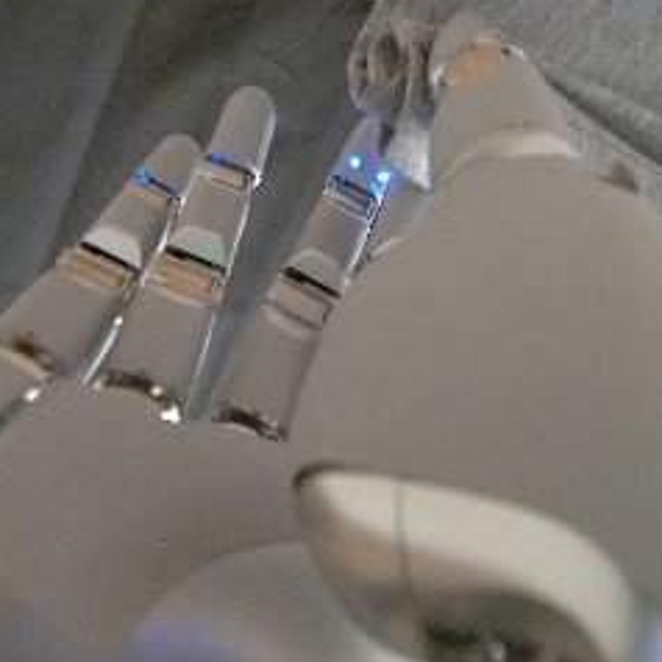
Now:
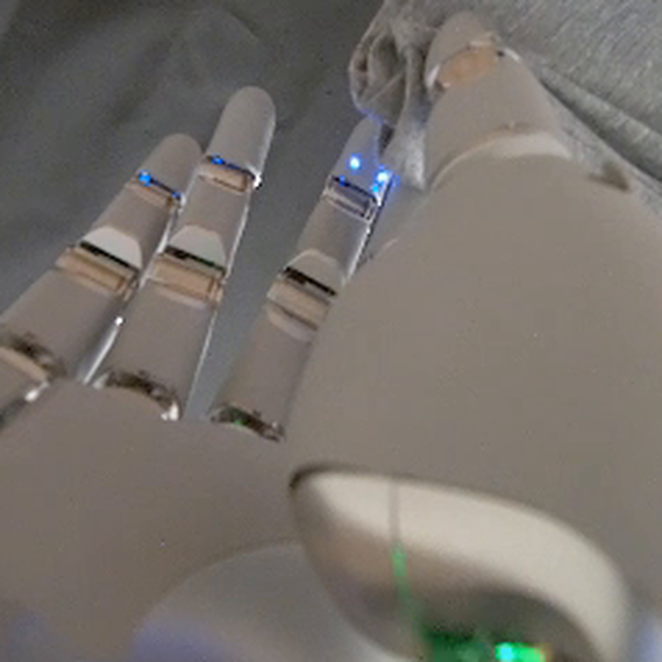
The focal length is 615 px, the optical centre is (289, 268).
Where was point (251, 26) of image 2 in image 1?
[284, 64]
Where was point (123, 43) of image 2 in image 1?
[192, 88]
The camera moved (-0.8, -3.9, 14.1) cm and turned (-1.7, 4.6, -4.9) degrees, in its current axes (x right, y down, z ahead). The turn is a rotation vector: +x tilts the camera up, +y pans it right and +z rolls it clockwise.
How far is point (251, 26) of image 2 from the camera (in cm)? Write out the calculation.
In image 1: (284, 64)
Lens distortion: small, but non-square pixels can throw off triangulation
Depth by eye ≈ 43.6 cm
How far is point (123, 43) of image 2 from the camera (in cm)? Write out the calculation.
In image 1: (192, 88)
Lens distortion: small, but non-square pixels can throw off triangulation
Depth by eye ≈ 42.1 cm
